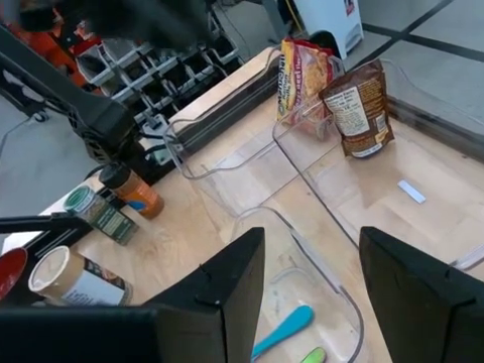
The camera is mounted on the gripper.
Relative to the hand, does the brown food packet located at <358, 109> fall on the left or right?
Answer:
Right.
Wrist camera view: which way, up or down, to aim the gripper at the orange packet located at <300, 75>?
Answer:
Up in the wrist-cam view.
how far forward along the tool axis is the brown food packet located at <358, 109> relative to the finger tips
Answer:
About 30.0 centimetres.
fingertips to the orange packet located at <300, 75>, forward component along the approach axis only?
Answer:
Approximately 40.6 centimetres.
